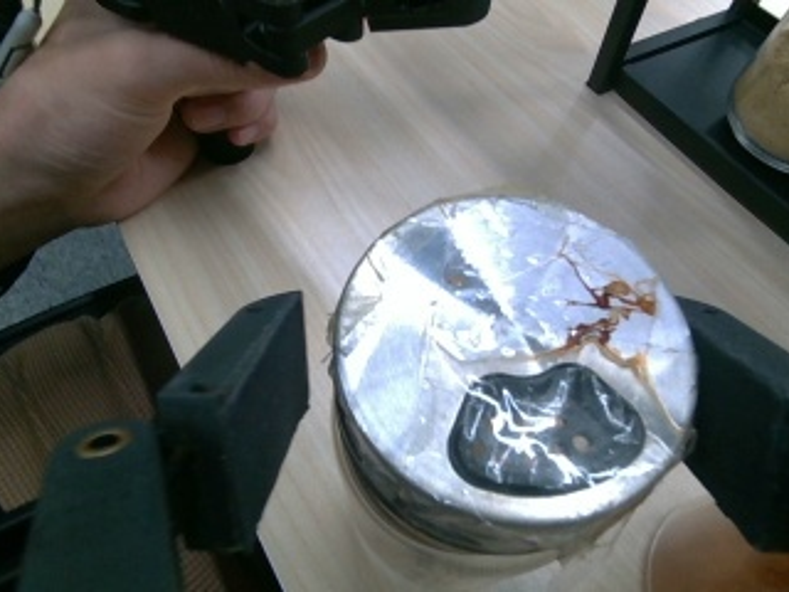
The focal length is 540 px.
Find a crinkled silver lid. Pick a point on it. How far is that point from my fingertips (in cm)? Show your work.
Where the fingertips would meet: pixel (470, 328), depth ≈ 11.2 cm
Crinkled silver lid: pixel (511, 358), depth ≈ 7.2 cm
Forward = object depth - fingertip depth = 7.2 - 11.2 = -4.0 cm
Right of the fingertips ≈ 0.2 cm
Down from the fingertips ≈ 0.2 cm
Distance = √(forward² + right² + down²) = √((-4.0)² + 0.2² + 0.2²) = 4.0 cm
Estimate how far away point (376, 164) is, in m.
0.243
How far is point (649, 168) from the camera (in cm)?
25.5
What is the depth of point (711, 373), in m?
0.082
